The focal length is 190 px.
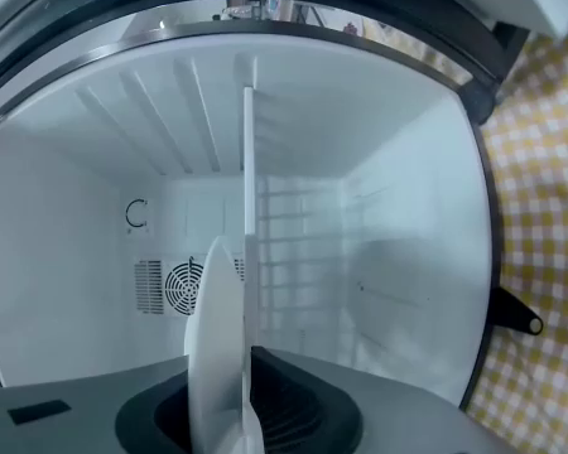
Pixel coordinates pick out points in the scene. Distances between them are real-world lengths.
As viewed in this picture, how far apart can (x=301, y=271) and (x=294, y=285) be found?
0.077 feet

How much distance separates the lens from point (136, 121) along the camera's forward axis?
13.2 cm

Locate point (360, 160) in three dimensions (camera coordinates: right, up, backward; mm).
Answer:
(103, 89, -256)

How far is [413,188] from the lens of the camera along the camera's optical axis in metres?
0.190

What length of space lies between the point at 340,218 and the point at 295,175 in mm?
96

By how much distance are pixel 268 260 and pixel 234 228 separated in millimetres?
70

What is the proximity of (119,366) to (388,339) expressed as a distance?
0.405 m

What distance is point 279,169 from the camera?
0.900ft

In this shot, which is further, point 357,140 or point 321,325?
point 321,325

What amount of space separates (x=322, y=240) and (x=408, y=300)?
14.8 centimetres

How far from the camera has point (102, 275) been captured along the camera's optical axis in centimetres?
19.4

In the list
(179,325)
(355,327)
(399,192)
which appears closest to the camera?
(399,192)

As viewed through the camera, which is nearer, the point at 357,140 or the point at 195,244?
the point at 357,140

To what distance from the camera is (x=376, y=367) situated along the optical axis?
211mm

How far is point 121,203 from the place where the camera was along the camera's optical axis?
24.1 centimetres

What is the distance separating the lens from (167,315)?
237mm

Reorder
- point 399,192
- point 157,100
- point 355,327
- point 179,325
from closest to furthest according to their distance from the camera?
point 157,100
point 399,192
point 179,325
point 355,327

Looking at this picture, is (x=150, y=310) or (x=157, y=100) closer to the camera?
(x=157, y=100)

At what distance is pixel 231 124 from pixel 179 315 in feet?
0.881

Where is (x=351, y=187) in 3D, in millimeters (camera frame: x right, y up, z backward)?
(104, 61, -297)

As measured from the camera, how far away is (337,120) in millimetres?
176

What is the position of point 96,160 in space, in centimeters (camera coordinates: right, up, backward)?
(-22.0, 9.3, -16.2)

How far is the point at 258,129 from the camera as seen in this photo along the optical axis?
0.180 metres
